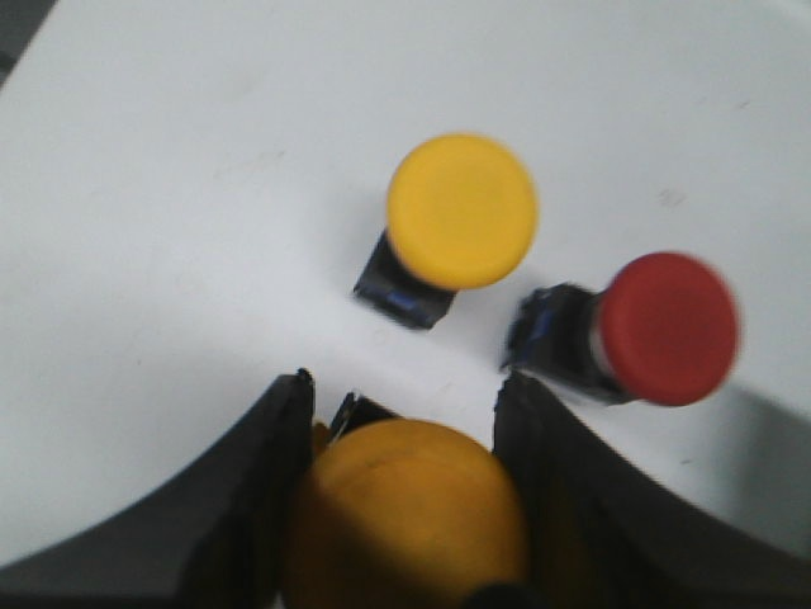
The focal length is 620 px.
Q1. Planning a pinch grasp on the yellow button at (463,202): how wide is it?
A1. 1.5 in.

